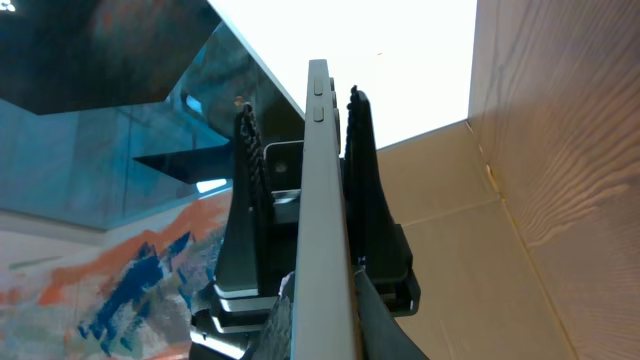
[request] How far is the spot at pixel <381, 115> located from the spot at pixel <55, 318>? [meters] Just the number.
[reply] 1.184
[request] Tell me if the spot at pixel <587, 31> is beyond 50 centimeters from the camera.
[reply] No.
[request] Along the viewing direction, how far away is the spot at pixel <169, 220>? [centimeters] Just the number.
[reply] 103.7
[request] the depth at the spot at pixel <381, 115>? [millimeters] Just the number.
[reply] 752
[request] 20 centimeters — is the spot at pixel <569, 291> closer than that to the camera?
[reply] No.
